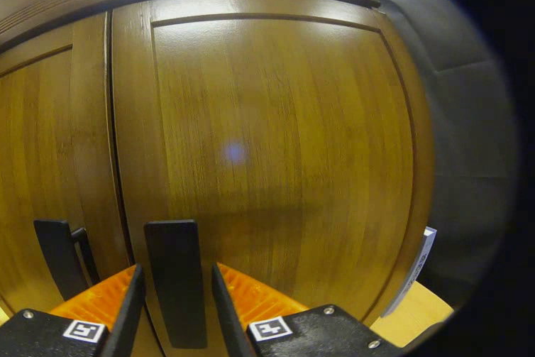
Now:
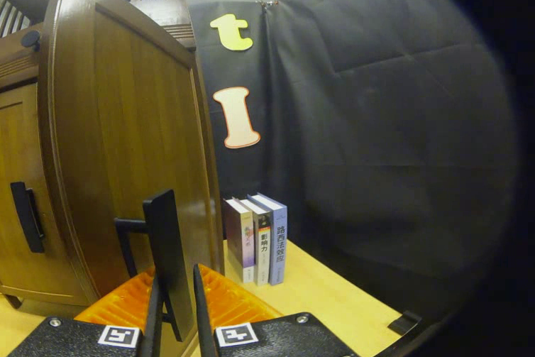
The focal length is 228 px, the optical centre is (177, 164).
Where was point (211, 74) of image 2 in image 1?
hidden
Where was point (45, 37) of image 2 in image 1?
moved
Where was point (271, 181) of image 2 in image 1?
hidden
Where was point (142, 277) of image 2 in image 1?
on the gripper
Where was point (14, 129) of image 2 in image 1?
[52, 98]
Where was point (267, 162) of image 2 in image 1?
hidden
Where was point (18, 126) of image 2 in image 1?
[61, 92]
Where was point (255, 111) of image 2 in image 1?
hidden
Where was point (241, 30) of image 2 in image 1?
hidden
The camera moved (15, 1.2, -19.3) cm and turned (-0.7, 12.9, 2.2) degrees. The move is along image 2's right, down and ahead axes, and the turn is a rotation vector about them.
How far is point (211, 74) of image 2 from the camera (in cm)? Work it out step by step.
Match in image 1: hidden, so can't triangulate
Estimated depth ≈ 106.6 cm
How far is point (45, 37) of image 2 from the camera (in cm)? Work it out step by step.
Match in image 1: it moved, so can't triangulate
Estimated depth ≈ 10.7 cm
